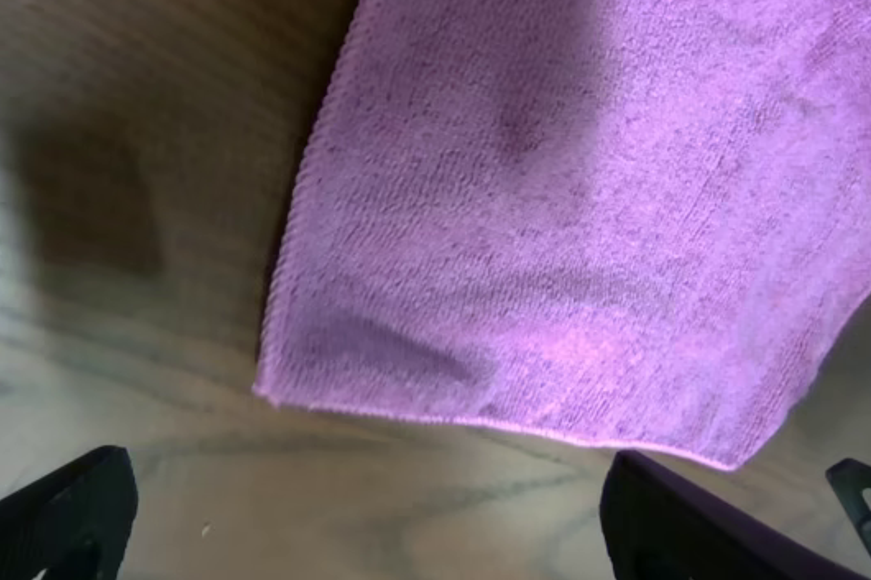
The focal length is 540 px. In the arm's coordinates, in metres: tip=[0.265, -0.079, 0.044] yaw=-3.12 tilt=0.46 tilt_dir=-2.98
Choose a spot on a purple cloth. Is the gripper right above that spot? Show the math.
Purple cloth: pixel (580, 268)
Spot straight below the gripper: (269, 344)
Offset right in the picture ~ 0.109 m
Offset up in the picture ~ 0.006 m
Picture right, in the arm's axes = (cos(yaw), sin(yaw)) = (cos(-3.12), sin(-3.12)) = (-1.000, -0.022)
Picture up, in the arm's axes = (-sin(yaw), cos(yaw)) = (0.022, -1.000)
Move = offset right * picture right + offset up * picture up = 0.109 * (-1.000, -0.022) + 0.006 * (0.022, -1.000) = (-0.109, -0.008) m
Goal = tip + move = (0.265, -0.079) + (-0.109, -0.008) = (0.156, -0.087) m
Length of the move = sqrt((-0.109)**2 + (-0.008)**2) = 0.109 m
Lined up (within 0.02 m)? 0.109 >= 0.02, so no
